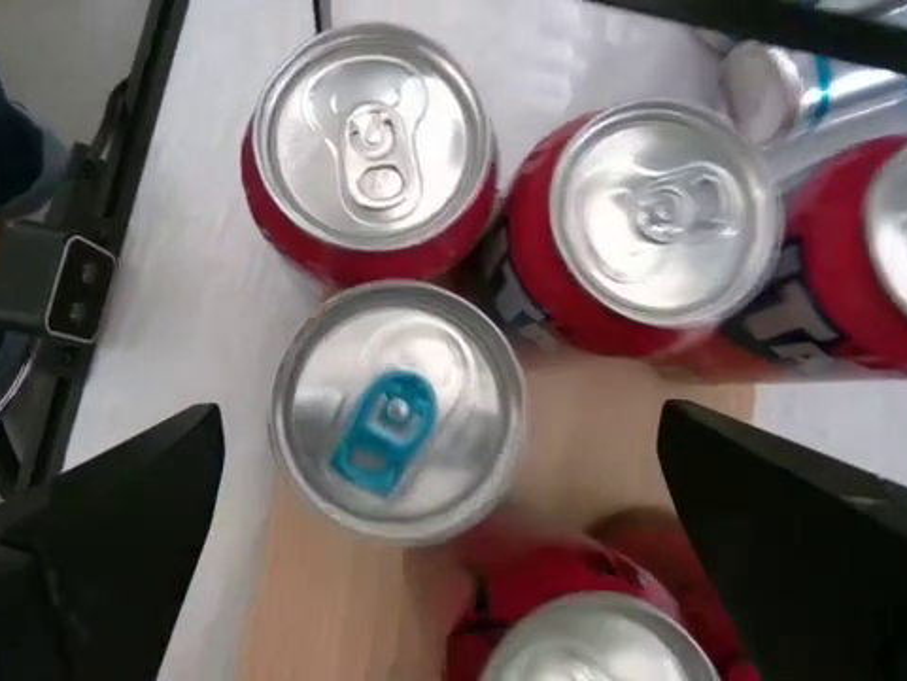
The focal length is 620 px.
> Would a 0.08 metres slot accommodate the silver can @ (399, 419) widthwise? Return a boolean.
true
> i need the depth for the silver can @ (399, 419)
0.13 metres
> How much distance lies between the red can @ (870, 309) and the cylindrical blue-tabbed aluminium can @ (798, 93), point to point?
0.18 metres
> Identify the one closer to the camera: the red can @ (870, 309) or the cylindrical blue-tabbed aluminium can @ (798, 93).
the red can
